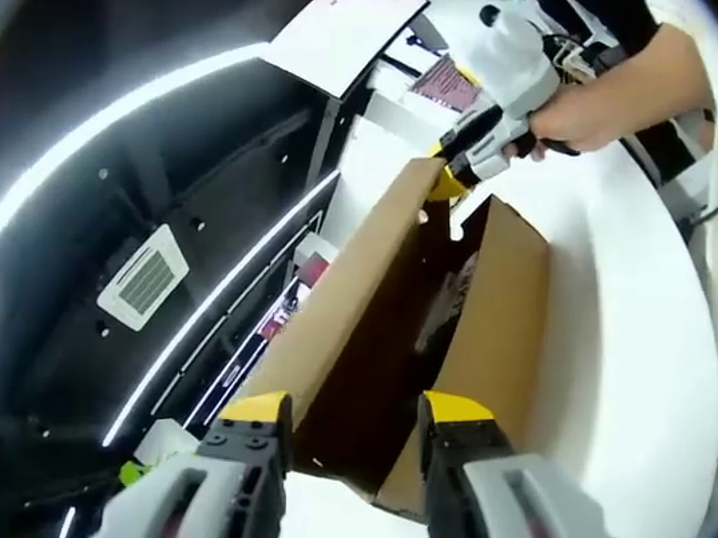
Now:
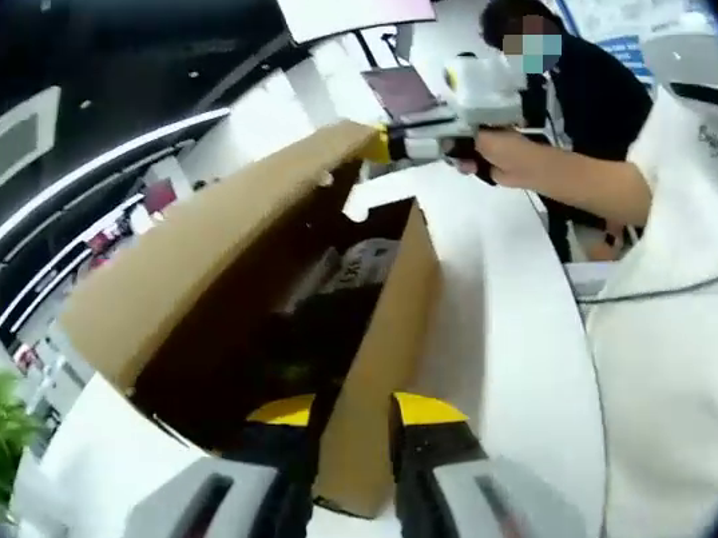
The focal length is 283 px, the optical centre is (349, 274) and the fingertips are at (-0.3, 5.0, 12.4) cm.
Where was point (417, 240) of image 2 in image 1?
[508, 235]
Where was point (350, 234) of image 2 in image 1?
[459, 254]
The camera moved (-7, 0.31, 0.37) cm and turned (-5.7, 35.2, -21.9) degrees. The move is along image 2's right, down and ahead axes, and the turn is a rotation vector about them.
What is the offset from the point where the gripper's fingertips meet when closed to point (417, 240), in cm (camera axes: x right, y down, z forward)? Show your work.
In image 1: (508, 235)
Lens distortion: too large to triangulate
Estimated depth ≈ 26.7 cm
Right of the camera ≈ 6.6 cm
Down from the camera ≈ -3.2 cm
Offset = (right, down, depth) − fingertips = (6.6, -3.2, 26.7) − (-0.3, 5.0, 12.4) = (6.9, -8.2, 14.3) cm
Between the fingers? no
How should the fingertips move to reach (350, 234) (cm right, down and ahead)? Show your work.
In image 1: (459, 254)
Lens distortion: too large to triangulate
Estimated depth ≈ 34.9 cm
Right of the camera = (x − centre x) × depth / focal length = (350 − 349) × 34.9 / 283 = 0.1 cm
Down from the camera = (y − centre y) × depth / focal length = (234 − 274) × 34.9 / 283 = -4.9 cm
Offset = (right, down, depth) − fingertips = (0.1, -4.9, 34.9) − (-0.3, 5.0, 12.4) = (0.4, -9.9, 22.5) cm
Between the fingers? no
